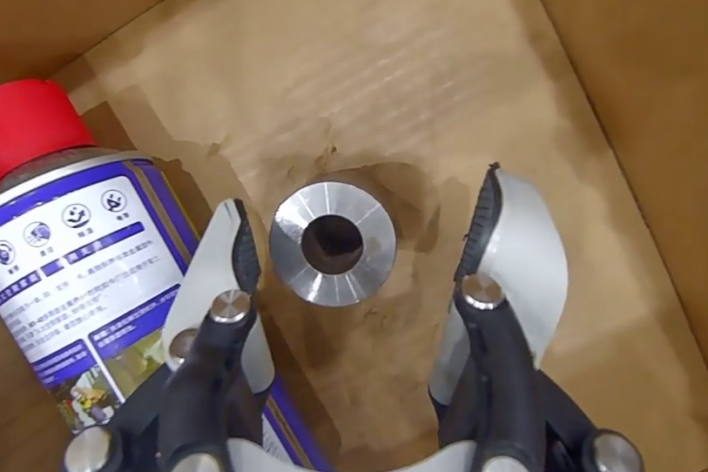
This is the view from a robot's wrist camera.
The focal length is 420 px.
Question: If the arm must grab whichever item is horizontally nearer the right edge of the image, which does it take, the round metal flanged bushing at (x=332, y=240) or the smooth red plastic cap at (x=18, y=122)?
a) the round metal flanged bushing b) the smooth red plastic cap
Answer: a

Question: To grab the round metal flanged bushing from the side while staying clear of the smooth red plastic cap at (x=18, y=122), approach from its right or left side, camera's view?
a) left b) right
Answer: b

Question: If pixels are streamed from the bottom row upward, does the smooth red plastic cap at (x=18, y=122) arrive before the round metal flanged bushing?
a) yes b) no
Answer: b

